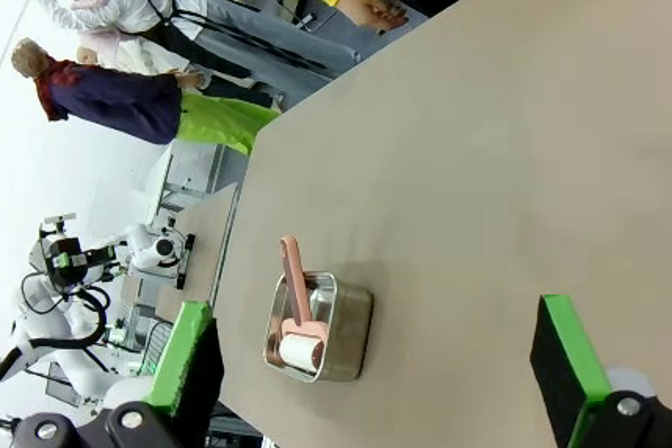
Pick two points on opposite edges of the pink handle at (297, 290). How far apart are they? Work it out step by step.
True size ≈ 11.0 cm
Edge pixels: (287, 235), (303, 323)
Size in the image = √((303 - 287)² + (323 - 235)²) = 89 px
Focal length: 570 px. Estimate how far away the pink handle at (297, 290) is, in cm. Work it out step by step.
Distance = focal length · true size / size in the image = 570 · 11.0 / 89 = 70.4 cm
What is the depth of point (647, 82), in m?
0.405
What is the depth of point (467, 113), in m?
0.601
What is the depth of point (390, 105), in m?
0.758
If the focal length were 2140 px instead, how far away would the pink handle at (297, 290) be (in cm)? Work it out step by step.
Distance = focal length · true size / size in the image = 2140 · 11.0 / 89 = 264.5 cm
